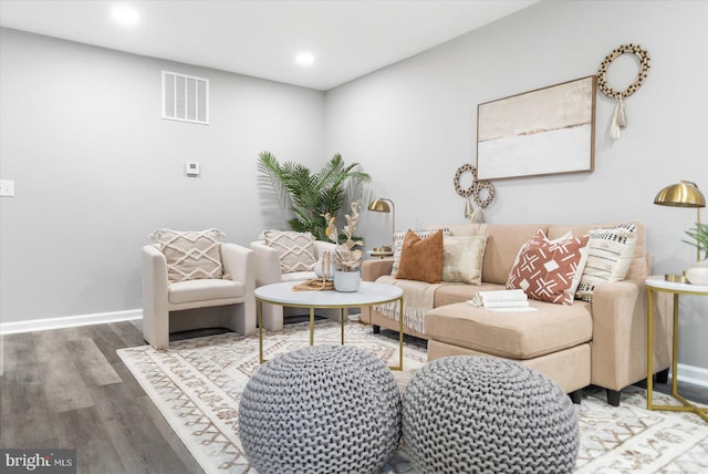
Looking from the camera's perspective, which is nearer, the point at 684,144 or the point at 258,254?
the point at 684,144

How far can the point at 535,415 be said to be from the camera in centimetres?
144

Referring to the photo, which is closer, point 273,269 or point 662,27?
point 662,27

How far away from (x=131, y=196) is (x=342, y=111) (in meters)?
2.46

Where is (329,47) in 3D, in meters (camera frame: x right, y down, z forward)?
(-0.23, -1.74, 4.34)

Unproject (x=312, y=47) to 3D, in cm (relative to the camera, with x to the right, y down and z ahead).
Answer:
(-38, -174, 434)

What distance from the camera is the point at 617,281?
2520 mm

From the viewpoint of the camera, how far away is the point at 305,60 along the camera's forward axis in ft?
15.4

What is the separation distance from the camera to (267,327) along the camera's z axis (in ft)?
13.1

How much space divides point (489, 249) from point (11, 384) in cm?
311

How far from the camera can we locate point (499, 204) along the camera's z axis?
3.79 metres

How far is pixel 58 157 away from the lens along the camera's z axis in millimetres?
4137

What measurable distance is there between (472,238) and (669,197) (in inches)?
52.9

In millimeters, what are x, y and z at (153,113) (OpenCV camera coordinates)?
(-1949, -1197, 4602)

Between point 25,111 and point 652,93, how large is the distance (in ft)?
15.5

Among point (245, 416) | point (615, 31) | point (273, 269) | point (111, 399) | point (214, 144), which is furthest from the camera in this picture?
point (214, 144)

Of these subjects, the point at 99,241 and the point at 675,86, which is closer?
the point at 675,86

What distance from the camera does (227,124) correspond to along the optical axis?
5043 mm

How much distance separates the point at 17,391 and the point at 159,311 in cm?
99

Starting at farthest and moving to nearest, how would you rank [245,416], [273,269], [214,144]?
[214,144] > [273,269] > [245,416]

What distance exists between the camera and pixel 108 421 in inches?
85.4

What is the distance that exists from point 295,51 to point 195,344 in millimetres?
2777

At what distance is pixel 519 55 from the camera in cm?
361
